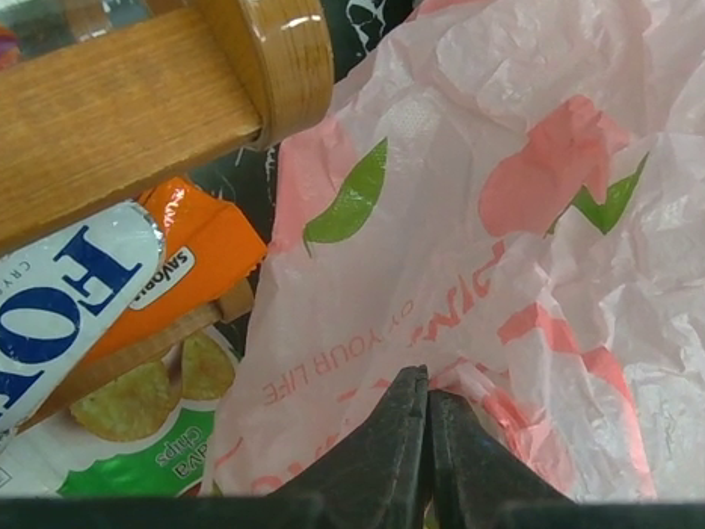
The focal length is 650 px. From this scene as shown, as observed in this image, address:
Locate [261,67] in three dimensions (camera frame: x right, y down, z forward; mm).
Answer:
(-11, -26, 90)

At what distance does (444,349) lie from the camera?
0.540ft

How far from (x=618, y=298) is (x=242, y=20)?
0.123 meters

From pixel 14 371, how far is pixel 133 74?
0.385 feet

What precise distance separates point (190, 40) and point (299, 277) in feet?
0.418

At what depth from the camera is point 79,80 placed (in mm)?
92

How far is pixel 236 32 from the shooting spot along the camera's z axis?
91 mm

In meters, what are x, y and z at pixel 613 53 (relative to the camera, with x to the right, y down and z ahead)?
(0.085, -0.069, 0.207)

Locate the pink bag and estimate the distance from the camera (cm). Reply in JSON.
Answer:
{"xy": [654, 244], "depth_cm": 17.5}

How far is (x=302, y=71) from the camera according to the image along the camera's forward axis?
0.092 metres

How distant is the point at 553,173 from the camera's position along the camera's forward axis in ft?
0.616

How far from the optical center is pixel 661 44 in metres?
0.206

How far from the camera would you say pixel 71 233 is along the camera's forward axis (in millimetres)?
187

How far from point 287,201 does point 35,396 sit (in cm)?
9.8

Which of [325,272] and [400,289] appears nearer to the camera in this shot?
[400,289]

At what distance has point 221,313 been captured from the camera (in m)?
0.230

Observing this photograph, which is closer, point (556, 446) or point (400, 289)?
point (556, 446)

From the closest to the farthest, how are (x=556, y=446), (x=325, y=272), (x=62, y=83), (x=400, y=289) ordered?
(x=62, y=83), (x=556, y=446), (x=400, y=289), (x=325, y=272)
